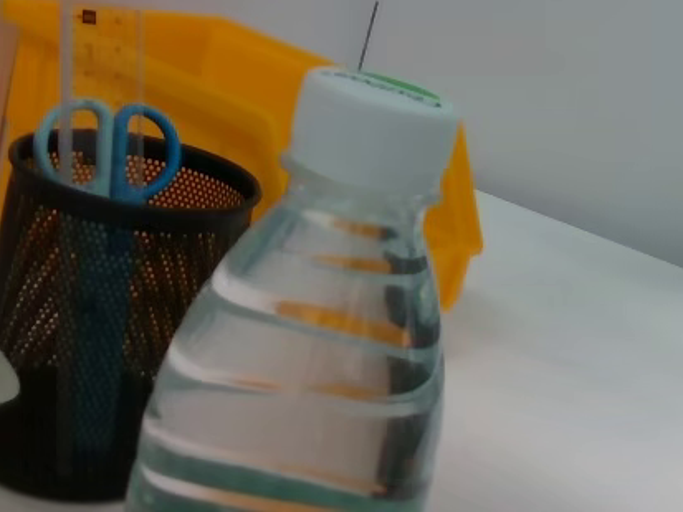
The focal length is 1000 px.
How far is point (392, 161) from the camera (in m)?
0.189
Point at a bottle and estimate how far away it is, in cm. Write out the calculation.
Pixel: (296, 400)
Edge pixels: (206, 284), (439, 328)
Apparent span = sqrt((439 - 206)**2 + (328 - 284)**2) = 237 px
Actual span ~ 4.9 cm
Depth = focal length * actual span / apparent span = 1000 * 4.9 / 237 = 20.7 cm
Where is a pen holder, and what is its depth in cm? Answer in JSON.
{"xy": [98, 276], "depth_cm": 31.6}
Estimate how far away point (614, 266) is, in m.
0.754
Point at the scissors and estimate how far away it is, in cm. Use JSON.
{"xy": [108, 182], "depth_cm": 35.8}
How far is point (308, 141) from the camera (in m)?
0.191
